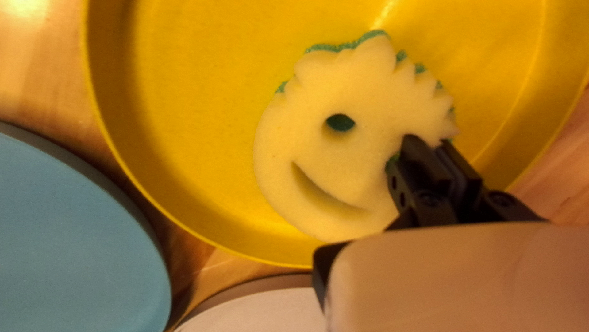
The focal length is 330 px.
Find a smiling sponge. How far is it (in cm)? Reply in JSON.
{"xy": [360, 98], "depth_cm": 13.8}
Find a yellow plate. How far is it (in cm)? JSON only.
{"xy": [191, 59], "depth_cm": 17.0}
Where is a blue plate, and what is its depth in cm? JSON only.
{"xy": [84, 281], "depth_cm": 24.4}
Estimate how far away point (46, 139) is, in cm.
18.9
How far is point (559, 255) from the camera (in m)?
0.070
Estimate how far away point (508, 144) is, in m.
0.202
